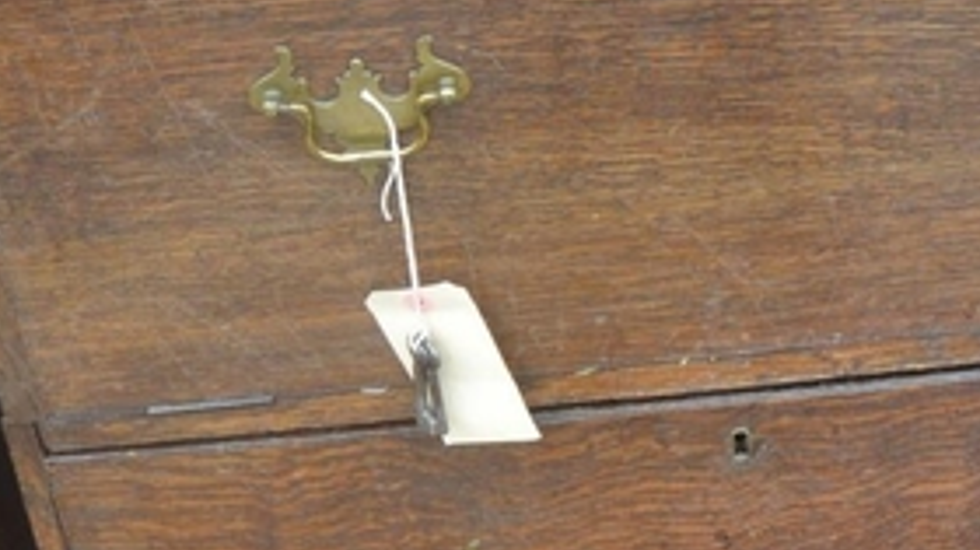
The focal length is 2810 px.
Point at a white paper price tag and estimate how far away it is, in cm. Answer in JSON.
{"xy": [460, 362], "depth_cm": 132.4}
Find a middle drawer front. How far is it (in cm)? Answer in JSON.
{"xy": [726, 548], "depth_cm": 142.5}
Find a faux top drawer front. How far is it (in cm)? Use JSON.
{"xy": [687, 36], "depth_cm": 127.1}
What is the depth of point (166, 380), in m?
1.343
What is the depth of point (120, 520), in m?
1.387
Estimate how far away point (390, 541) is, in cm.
141.0
